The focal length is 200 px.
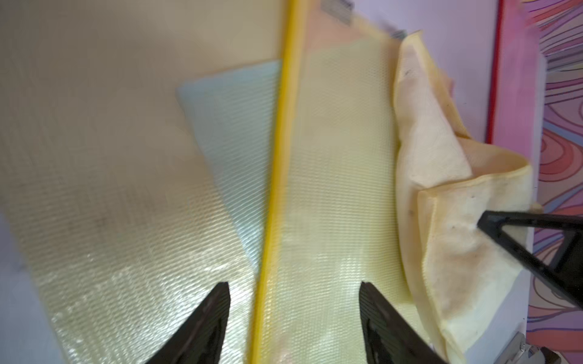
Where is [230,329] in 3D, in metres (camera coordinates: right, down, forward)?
(-0.044, 0.103, 0.149)

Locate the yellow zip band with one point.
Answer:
(277, 176)

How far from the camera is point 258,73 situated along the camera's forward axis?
150mm

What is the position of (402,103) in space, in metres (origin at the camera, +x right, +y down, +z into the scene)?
(0.112, -0.072, 0.205)

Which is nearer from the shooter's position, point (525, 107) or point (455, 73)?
point (455, 73)

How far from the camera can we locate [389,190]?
22.0cm

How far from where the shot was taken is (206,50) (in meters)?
0.13

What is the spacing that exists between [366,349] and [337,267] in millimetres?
105

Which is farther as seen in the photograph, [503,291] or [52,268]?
[503,291]

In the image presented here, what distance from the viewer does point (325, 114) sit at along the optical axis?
0.18 meters

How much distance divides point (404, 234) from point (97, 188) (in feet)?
0.83

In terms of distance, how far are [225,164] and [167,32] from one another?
3.20 inches

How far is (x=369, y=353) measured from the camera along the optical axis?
0.277ft

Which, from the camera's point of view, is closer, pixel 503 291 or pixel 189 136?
pixel 189 136

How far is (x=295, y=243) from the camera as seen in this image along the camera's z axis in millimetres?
171

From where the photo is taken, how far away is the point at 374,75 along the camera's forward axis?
0.20 metres

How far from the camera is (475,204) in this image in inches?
7.01

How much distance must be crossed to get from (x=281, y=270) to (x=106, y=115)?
149 mm
